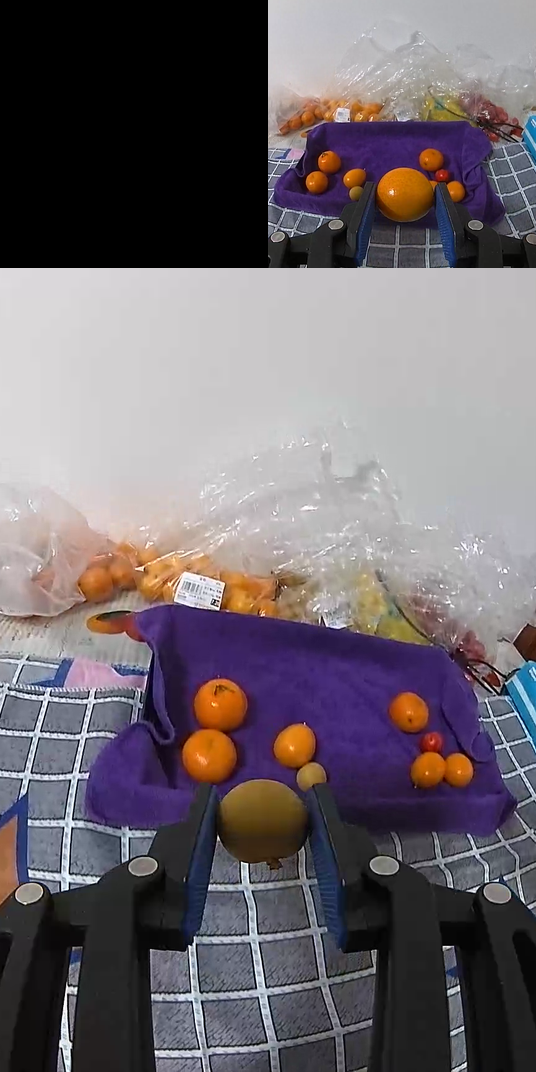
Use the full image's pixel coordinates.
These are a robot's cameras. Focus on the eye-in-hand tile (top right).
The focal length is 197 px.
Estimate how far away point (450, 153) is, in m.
0.37
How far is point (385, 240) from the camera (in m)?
0.25
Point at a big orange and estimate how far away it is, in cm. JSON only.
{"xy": [404, 194], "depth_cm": 10.6}
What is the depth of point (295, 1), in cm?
37.7
